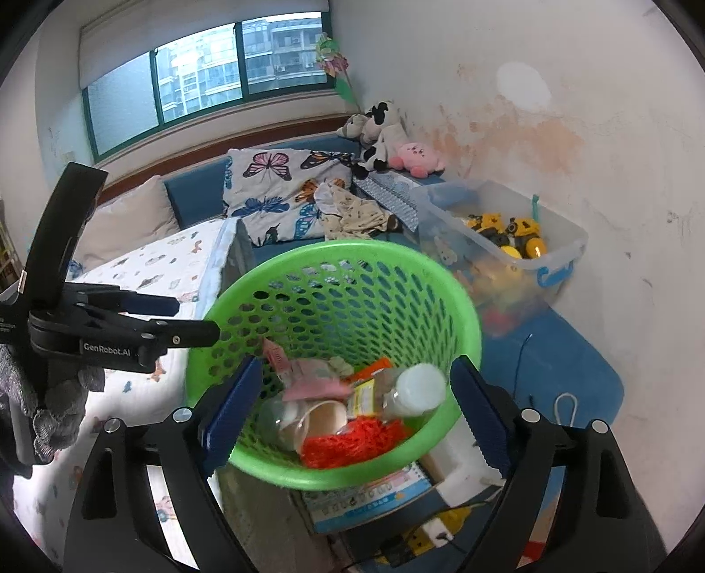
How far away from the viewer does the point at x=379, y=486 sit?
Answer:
0.333 m
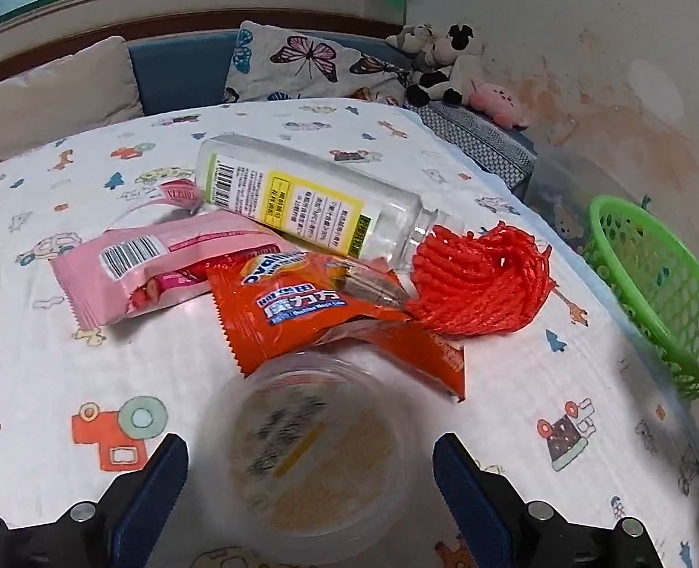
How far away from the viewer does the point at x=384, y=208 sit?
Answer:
0.188 m
